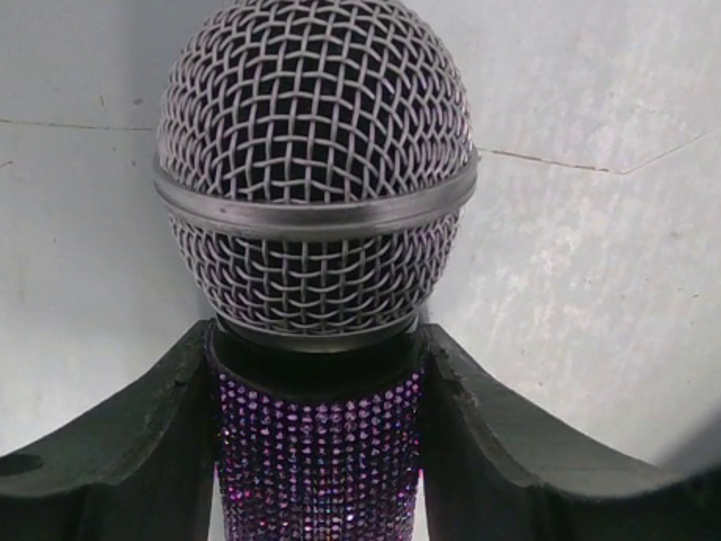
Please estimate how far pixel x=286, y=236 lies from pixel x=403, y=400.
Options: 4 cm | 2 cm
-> 4 cm
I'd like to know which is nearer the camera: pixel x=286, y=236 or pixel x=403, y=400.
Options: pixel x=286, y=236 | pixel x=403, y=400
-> pixel x=286, y=236
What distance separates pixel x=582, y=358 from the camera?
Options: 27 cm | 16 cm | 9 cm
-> 16 cm
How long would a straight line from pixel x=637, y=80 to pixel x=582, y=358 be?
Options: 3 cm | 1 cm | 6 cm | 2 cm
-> 6 cm
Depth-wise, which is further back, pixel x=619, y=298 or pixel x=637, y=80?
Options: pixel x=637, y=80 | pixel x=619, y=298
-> pixel x=619, y=298
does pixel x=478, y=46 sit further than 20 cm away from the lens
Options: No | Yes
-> No
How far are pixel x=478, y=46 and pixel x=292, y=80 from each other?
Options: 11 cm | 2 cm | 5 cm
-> 5 cm
